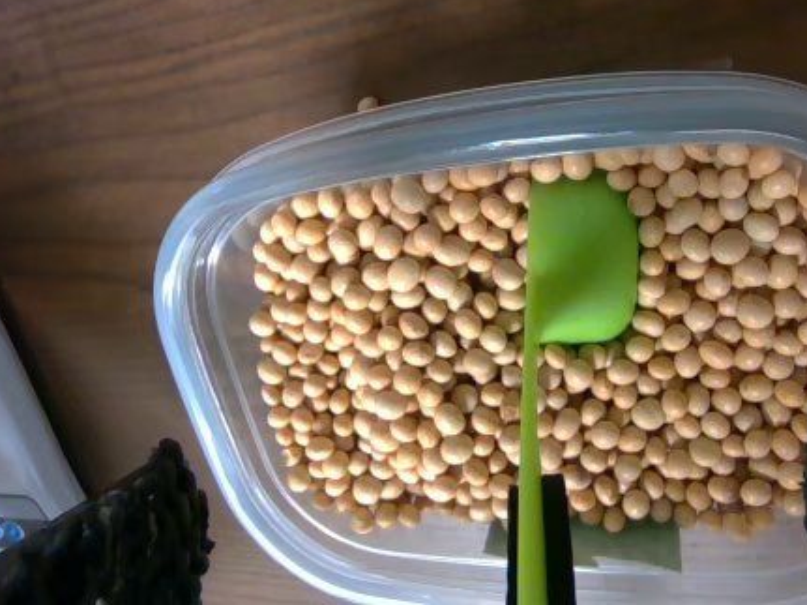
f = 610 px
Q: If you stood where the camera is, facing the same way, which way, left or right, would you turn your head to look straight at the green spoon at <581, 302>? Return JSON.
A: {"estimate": "right"}
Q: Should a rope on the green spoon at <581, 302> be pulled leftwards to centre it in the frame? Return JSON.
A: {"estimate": "yes"}
